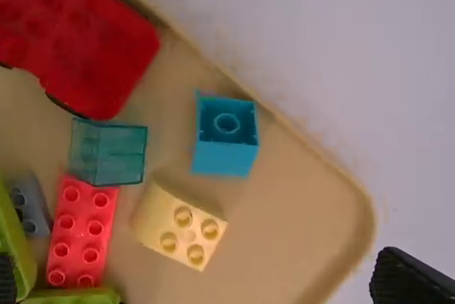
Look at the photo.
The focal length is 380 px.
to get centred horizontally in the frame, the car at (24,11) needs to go right.
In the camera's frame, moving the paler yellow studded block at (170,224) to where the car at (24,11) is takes 2.8 inches left, 4.3 inches up and 0.8 inches back.
